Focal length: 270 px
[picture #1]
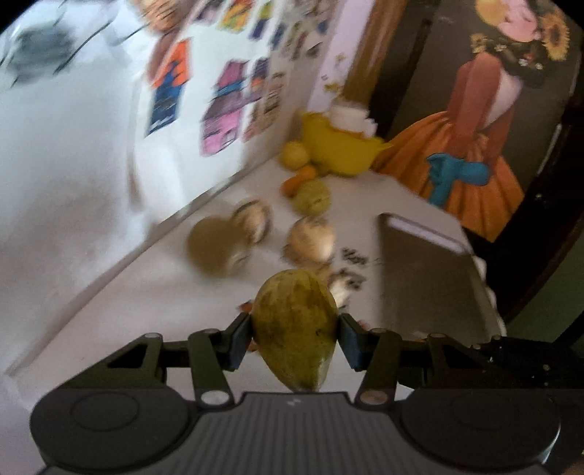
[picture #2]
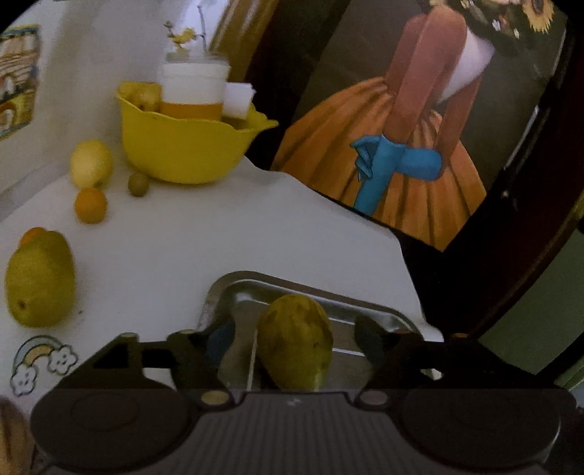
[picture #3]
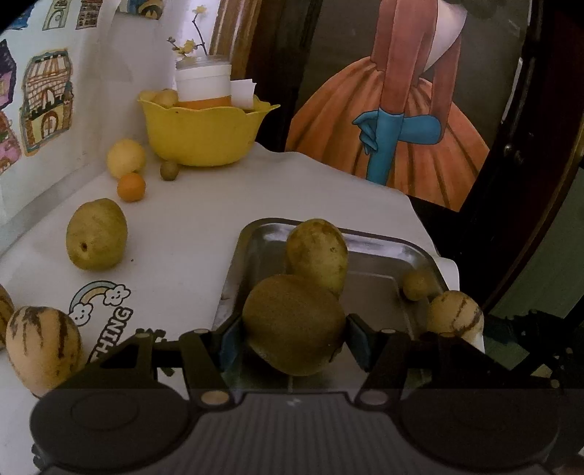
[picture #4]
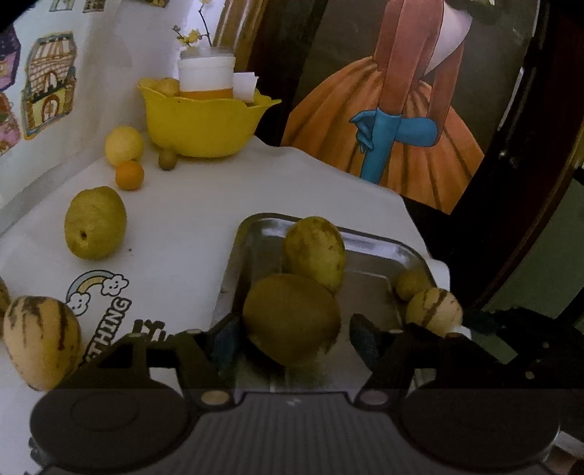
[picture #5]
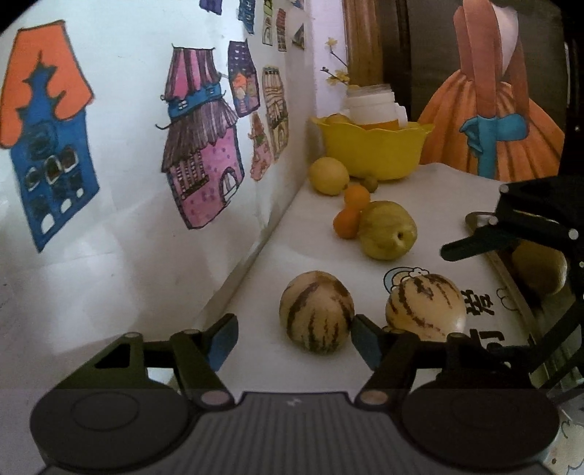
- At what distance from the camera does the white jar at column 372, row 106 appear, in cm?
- The white jar at column 372, row 106 sits 36.8 cm from the camera.
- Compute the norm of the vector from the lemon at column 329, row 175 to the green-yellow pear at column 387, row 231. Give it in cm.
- The Euclidean distance from the lemon at column 329, row 175 to the green-yellow pear at column 387, row 231 measures 17.1 cm.
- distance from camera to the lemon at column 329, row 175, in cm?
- The photo places the lemon at column 329, row 175 at a depth of 36.4 cm.
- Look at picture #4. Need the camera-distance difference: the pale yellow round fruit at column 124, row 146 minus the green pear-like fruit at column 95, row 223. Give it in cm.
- Measured from the camera, the pale yellow round fruit at column 124, row 146 sits behind the green pear-like fruit at column 95, row 223 by 11.2 cm.
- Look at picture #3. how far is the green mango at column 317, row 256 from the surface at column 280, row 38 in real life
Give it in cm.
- The estimated distance from the green mango at column 317, row 256 to the surface at column 280, row 38 is 62.9 cm.
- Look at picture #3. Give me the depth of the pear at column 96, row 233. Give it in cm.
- In camera coordinates, the pear at column 96, row 233 has a depth of 15.6 cm.
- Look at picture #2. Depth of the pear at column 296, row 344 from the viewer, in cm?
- The pear at column 296, row 344 lies at roughly 15.6 cm from the camera.
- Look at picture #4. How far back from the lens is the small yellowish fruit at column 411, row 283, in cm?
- The z-distance from the camera to the small yellowish fruit at column 411, row 283 is 23.3 cm.
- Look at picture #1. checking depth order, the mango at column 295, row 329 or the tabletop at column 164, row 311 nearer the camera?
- Out of the mango at column 295, row 329 and the tabletop at column 164, row 311, closest to the camera is the mango.
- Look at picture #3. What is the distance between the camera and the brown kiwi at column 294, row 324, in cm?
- From the lens, the brown kiwi at column 294, row 324 is about 13.3 cm away.
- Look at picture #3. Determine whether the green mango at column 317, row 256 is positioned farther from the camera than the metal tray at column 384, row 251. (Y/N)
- N
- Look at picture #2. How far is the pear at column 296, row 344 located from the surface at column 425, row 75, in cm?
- The real-world distance between the pear at column 296, row 344 and the surface at column 425, row 75 is approximately 66.2 cm.
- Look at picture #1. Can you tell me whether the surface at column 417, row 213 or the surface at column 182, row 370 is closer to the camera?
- Between the surface at column 182, row 370 and the surface at column 417, row 213, the nearer to the camera turns out to be the surface at column 182, row 370.
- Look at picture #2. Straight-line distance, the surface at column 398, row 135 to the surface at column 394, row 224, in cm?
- The Euclidean distance from the surface at column 398, row 135 to the surface at column 394, row 224 measures 25.7 cm.
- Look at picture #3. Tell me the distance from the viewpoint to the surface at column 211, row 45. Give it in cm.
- The estimated depth of the surface at column 211, row 45 from the camera is 36.8 cm.
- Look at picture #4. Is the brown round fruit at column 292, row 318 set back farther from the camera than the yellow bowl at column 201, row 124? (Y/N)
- N
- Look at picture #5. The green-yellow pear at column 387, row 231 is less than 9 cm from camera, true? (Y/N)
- N
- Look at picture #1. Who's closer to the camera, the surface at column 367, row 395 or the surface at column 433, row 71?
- Checking the surface at column 367, row 395 against the surface at column 433, row 71, the one with less depth is the surface at column 367, row 395.
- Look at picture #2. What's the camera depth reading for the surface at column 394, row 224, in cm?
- The surface at column 394, row 224 sits 74.0 cm from the camera.
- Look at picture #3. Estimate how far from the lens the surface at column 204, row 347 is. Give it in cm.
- The depth of the surface at column 204, row 347 is 9.2 cm.
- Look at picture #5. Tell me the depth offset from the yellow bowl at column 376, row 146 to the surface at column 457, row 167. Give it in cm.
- The depth of the surface at column 457, row 167 minus the depth of the yellow bowl at column 376, row 146 comes out to 33.3 cm.
